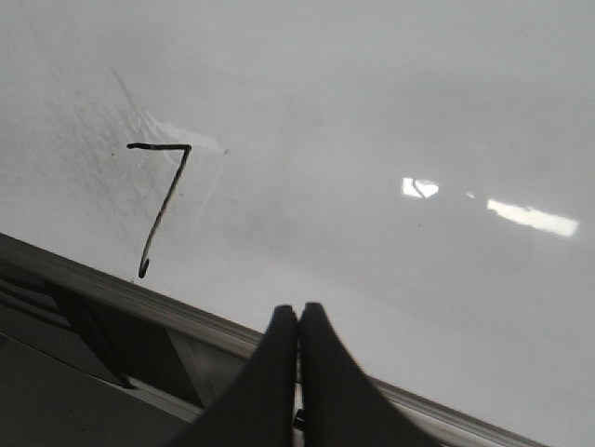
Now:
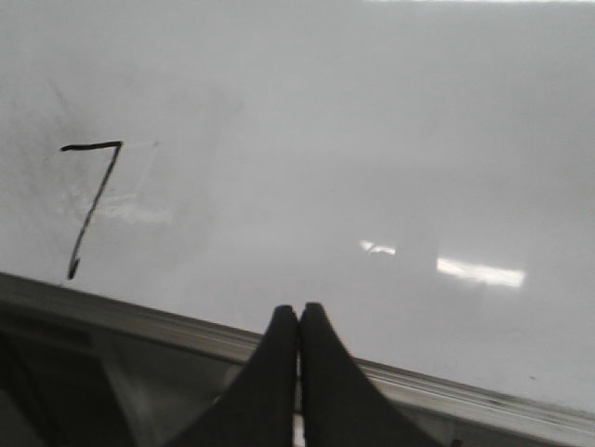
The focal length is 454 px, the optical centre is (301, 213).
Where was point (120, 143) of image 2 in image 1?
[188, 147]
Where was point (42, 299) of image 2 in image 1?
[114, 293]
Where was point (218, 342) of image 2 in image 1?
hidden
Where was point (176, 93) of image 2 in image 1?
[249, 97]
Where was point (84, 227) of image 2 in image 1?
[153, 228]
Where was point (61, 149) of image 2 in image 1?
[128, 146]
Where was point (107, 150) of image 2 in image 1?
[175, 152]
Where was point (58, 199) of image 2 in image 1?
[126, 197]
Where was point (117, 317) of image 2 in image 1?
[187, 319]
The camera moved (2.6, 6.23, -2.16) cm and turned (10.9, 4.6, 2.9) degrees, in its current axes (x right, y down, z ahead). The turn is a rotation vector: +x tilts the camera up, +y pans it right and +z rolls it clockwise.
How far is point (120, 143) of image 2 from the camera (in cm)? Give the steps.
Same point in image 1: (188, 147)
Lens distortion: small
Corrected for the turn = (188, 147) rotated by (-10.9, -4.6, -2.9) degrees = (148, 240)
Disparity in y = 240 - 143 = 97 px
Pixels from centre = 240 - 213 = 27 px
Depth = (focal length * move down - pixels from centre * move ahead) / disparity = (454 * 6.23 - 27 * (-2.16)) / 97 = (2828.42 - (-58.32)) / 97 = 2886.74 / 97 = 29.8 cm
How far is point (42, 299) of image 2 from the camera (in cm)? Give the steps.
Same point in image 1: (114, 293)
Lens distortion: small
Corrected for the turn = (114, 293) rotated by (-10.9, -4.6, -2.9) degrees = (64, 403)
Disparity in y = 403 - 299 = 104 px
Pixels from centre = 403 - 213 = 190 px
Depth = (focal length * move down - pixels from centre * move ahead) / disparity = (454 * 6.23 - 190 * (-2.16)) / 104 = (2828.42 - (-410.4)) / 104 = 3238.82 / 104 = 31.1 cm
